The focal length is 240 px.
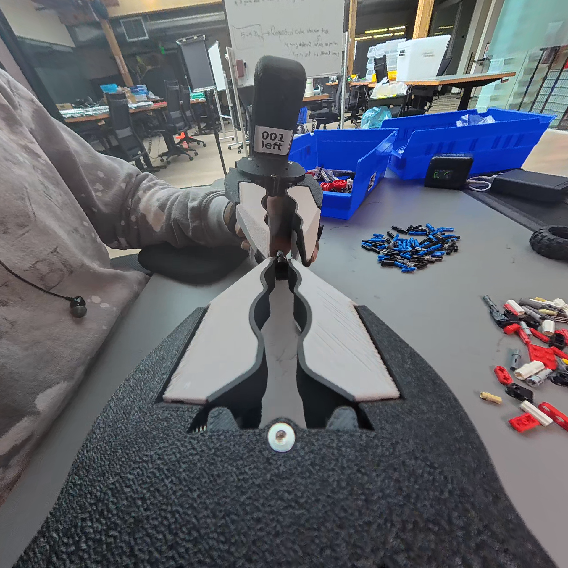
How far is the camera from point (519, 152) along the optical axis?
526mm

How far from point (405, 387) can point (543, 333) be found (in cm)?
26.2

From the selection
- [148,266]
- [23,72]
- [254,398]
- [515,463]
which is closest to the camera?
[254,398]

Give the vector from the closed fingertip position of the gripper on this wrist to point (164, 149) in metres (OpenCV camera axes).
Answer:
(-2.250, -2.507, 4.317)

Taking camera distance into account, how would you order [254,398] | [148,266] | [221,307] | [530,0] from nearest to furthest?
[254,398]
[221,307]
[148,266]
[530,0]

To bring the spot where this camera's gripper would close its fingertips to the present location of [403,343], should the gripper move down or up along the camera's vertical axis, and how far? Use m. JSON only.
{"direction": "down", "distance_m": 0.034}

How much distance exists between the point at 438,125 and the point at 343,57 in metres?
1.89

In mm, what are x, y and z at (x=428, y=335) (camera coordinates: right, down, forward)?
(144, 51, 237)

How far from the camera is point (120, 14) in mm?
4606

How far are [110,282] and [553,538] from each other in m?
0.42

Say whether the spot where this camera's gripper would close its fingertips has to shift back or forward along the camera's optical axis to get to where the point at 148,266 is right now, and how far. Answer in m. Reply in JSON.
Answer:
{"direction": "forward", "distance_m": 0.220}

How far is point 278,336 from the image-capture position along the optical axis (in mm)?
254

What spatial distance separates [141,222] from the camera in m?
0.37

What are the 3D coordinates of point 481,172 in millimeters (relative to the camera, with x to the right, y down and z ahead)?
(460, -260, 555)

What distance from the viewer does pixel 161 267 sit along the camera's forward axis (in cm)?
35.8

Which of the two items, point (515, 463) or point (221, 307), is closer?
point (221, 307)

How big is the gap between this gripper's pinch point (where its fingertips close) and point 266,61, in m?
0.17

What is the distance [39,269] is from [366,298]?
1.084 feet

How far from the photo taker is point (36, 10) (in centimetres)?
400.4

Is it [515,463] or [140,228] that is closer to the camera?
[515,463]

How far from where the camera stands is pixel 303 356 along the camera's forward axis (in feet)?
0.25

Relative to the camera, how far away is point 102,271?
28.3 cm

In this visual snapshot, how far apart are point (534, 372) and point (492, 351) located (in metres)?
0.03

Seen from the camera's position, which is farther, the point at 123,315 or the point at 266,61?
the point at 123,315

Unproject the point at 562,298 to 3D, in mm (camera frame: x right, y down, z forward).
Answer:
(298, 15, 255)

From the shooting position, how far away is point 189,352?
0.08m

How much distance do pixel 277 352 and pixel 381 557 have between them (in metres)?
0.20
